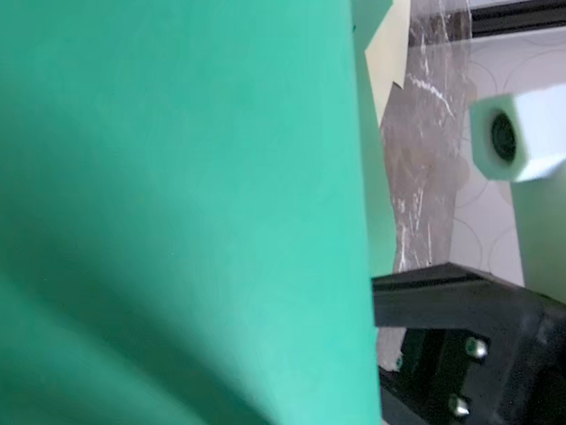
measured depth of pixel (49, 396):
87 mm
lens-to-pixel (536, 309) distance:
182 mm
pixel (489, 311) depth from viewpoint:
183 mm
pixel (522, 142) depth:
189 mm
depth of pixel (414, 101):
436 mm
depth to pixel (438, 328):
186 mm
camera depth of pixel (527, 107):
187 mm
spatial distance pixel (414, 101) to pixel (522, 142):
256 mm
